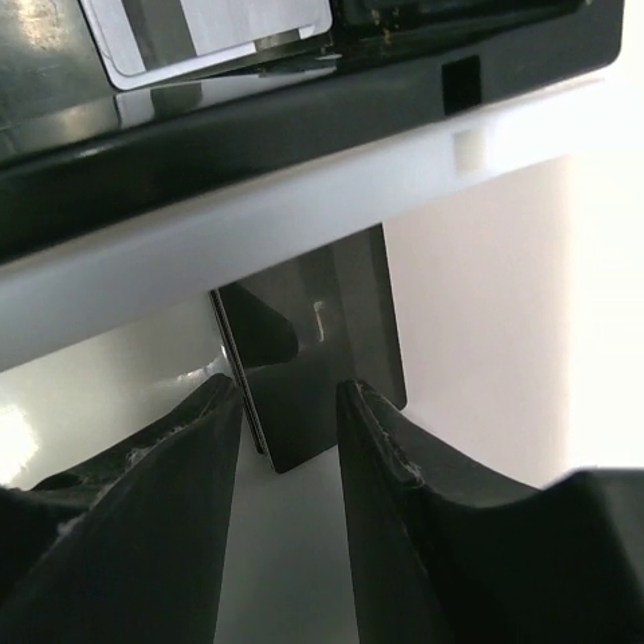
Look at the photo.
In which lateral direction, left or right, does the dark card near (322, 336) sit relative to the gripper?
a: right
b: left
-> a
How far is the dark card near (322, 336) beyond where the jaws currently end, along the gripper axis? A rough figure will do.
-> 18 mm.
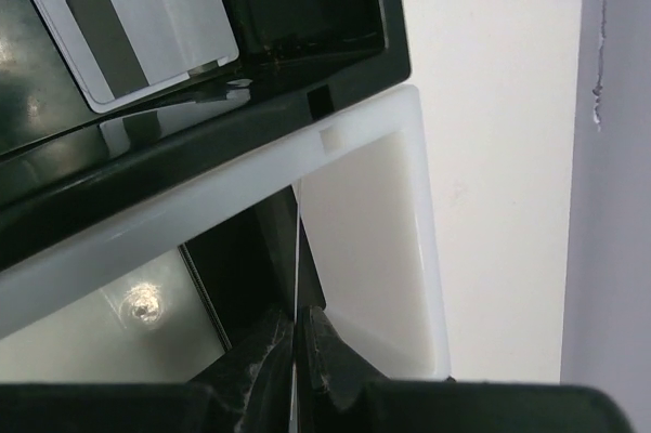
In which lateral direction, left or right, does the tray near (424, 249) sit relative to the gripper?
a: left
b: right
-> b
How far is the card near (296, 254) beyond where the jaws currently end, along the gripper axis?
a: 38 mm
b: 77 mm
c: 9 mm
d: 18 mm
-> a
